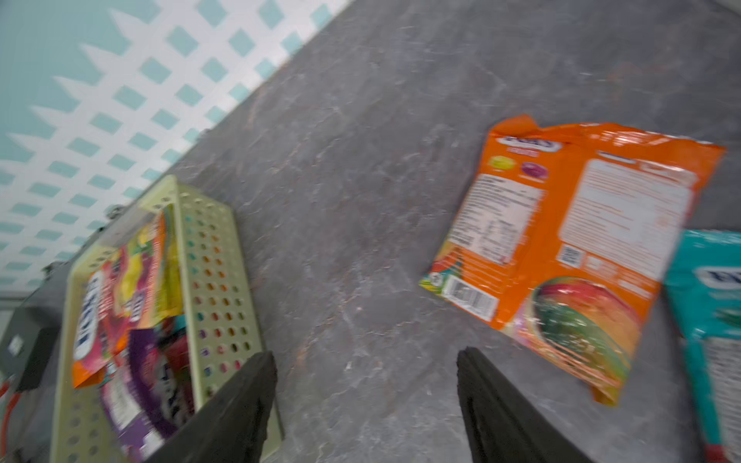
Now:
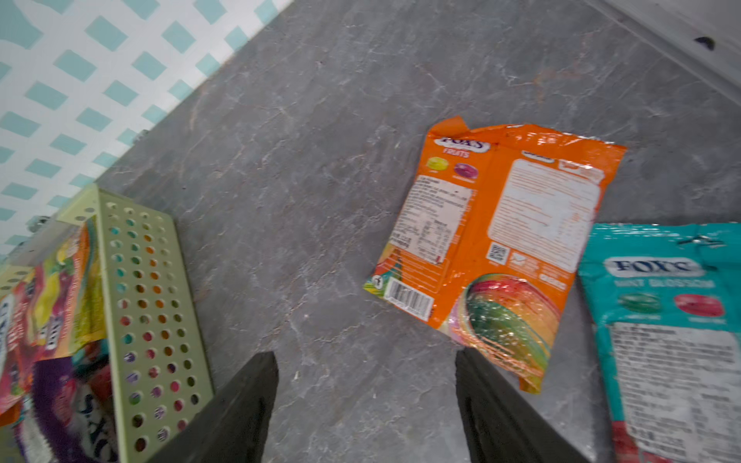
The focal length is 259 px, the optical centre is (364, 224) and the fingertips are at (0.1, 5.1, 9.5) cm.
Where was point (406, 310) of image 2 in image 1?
[467, 309]
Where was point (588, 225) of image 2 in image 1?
[677, 230]
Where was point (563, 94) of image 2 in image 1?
[644, 91]
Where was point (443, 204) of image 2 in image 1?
[508, 204]
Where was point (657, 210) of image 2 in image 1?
out of view
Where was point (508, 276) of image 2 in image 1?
[582, 280]
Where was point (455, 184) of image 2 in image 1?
[522, 184]
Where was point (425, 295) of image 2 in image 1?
[488, 295]
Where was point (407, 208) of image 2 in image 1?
[468, 207]
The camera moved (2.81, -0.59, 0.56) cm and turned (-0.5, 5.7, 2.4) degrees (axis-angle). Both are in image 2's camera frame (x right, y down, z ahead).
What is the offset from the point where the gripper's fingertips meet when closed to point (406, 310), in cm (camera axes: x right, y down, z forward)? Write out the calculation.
Same point in image 1: (467, 309)
Lens distortion: small
With the camera's turn undone = (467, 309) rotated by (0.5, -5.7, -2.4) degrees = (441, 300)
Shift in x = 441 − 406 = 35 px
Pixels from centre = 441 − 364 = 77 px
Depth = (focal length × move right − pixels from centre × move ahead) / shift = (259 × 2.81 − 77 × 0.56) / 35 = (727.79 − 43.12) / 35 = 684.67 / 35 = 19.6 cm
Right of the camera ≈ 3.2 cm
Down from the camera ≈ 6.0 cm
From the fingertips = (right, down, depth) − fingertips = (3.2, 6.0, 19.6) − (0.1, 5.1, 9.5) = (3.1, 0.9, 10.1) cm
Would closing now pinch that exact spot? no
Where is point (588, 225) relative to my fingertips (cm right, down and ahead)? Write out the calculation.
Same point in image 1: (677, 230)
Lens distortion: small
With the camera's turn undone = (677, 230) rotated by (0.5, -5.7, -2.4) degrees = (620, 216)
Shift in x = 620 − 588 = 32 px
Pixels from centre = 620 − 364 = 256 px
Depth = (focal length × move right − pixels from centre × move ahead) / shift = (259 × 2.81 − 256 × 0.56) / 32 = (727.79 − 143.36) / 32 = 584.43 / 32 = 18.3 cm
Right of the camera = (x − centre x) × depth / focal length = (588 − 364) × 18.3 / 259 = 15.8 cm
Down from the camera = (y − centre y) × depth / focal length = (225 − 224) × 18.3 / 259 = 0.1 cm
From the fingertips = (right, down, depth) − fingertips = (15.8, 0.1, 18.3) − (0.1, 5.1, 9.5) = (15.7, -5.0, 8.8) cm
Would closing now pinch that exact spot? no
